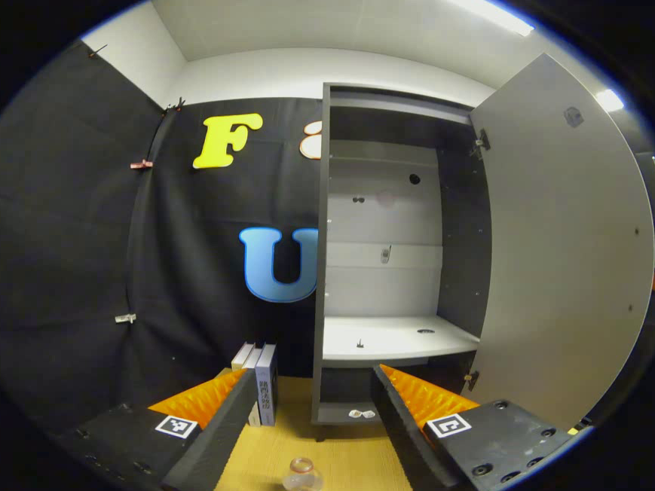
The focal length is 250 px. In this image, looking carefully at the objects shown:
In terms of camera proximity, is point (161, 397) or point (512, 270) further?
point (161, 397)

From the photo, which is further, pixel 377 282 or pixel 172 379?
pixel 172 379

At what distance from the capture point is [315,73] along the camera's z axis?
0.97 m

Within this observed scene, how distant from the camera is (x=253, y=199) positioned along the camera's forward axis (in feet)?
2.82

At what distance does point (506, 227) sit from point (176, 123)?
1309mm

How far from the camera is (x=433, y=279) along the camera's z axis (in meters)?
0.69

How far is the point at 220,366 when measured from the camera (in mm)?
808

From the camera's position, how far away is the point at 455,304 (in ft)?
1.86

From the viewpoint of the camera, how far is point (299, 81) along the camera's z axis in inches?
37.83

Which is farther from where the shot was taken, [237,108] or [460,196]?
[237,108]

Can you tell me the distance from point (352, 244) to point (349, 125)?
1.240ft

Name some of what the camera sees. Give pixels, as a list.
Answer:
- small clear bottle (303, 480)
- cabinet (329, 245)

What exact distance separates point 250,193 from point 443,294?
774mm

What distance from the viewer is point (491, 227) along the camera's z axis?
434 millimetres

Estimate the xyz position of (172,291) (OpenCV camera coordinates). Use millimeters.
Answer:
(-618, 203, 810)

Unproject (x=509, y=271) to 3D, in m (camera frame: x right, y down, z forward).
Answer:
(0.345, 0.050, 0.360)

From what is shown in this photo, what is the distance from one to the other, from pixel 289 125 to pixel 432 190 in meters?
0.66

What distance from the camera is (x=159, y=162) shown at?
2.670 feet
